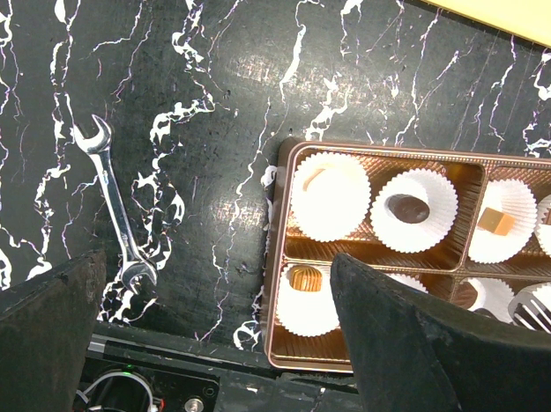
(1) From the camera's view, does the light brown cube seen at (495, 220) add to the count of things on the gripper's right side?
Solution: yes
(2) If the silver wrench seen at (137, 268) were moved halfway toward the light brown cube seen at (495, 220), would it then be right of the light brown cube seen at (495, 220) in the camera's view?
Solution: no
(3) To tow the silver wrench seen at (137, 268) closer to the centre of the photo, which side of it should the rope be tied to, right or left?
Solution: right
